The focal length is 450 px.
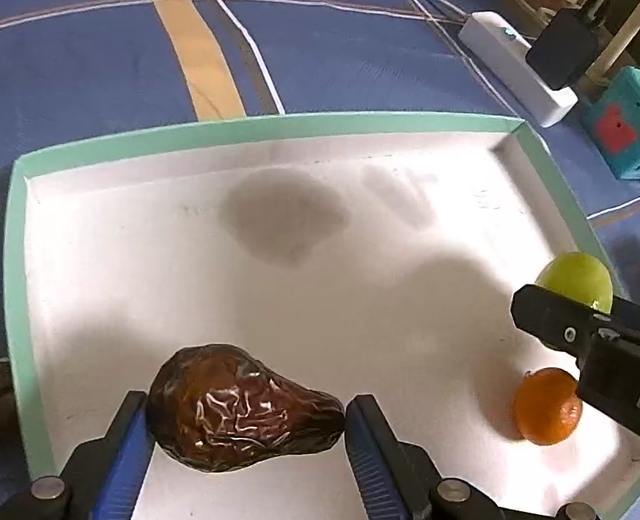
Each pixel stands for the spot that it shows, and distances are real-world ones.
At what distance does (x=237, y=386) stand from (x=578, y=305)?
0.405ft

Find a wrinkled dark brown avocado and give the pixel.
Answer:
(238, 409)

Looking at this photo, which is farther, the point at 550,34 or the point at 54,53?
the point at 550,34

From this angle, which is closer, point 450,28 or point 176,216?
point 176,216

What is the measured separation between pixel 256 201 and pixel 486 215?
0.444ft

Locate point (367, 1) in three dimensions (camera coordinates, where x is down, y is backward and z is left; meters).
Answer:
(-0.218, -0.337, -0.048)

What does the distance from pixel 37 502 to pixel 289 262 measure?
144 mm

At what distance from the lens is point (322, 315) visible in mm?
185

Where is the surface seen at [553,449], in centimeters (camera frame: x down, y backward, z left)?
(9.3, -19.4, -12.3)

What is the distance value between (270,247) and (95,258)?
0.242ft

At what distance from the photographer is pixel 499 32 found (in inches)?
13.38

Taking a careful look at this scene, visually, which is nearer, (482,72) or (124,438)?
(124,438)

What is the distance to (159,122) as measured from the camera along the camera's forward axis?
203mm

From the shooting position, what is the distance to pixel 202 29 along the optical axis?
9.69 inches

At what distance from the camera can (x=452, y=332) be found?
0.669 ft

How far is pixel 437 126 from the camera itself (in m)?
0.24

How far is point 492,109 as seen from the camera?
0.31 metres

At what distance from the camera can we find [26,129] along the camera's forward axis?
17.8cm

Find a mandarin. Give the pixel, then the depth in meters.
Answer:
[546,405], 0.172 meters

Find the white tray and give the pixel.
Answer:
(33, 295)
